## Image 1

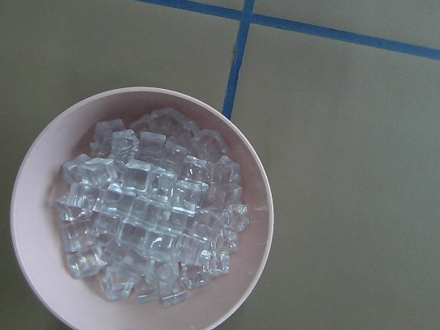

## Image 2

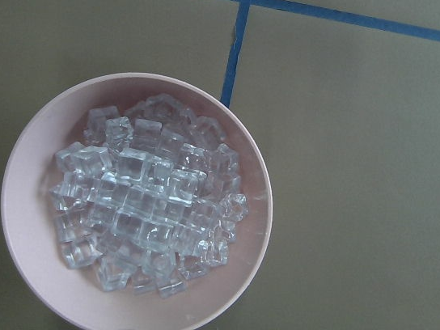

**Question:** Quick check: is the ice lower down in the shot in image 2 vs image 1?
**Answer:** no

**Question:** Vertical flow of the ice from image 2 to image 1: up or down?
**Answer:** down

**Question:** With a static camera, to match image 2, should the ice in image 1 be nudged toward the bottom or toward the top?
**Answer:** toward the top

